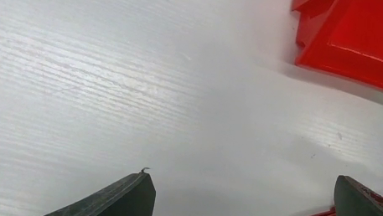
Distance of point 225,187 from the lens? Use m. Roughly 0.276 m.
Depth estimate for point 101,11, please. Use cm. 26.4 cm.
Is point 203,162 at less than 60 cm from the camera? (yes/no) yes
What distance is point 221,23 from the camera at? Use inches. Somewhere near 11.2 in.
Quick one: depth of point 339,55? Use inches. It's roughly 10.3 in from the lens.
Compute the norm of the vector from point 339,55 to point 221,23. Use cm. Straight line: 9.3 cm.
